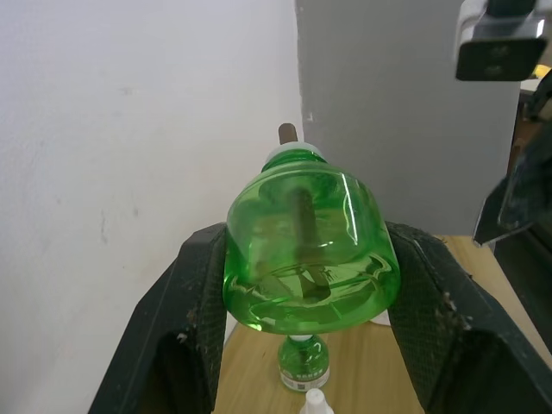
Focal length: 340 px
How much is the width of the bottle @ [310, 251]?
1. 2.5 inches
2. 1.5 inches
2.
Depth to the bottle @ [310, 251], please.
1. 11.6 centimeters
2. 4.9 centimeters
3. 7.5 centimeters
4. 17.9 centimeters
3.
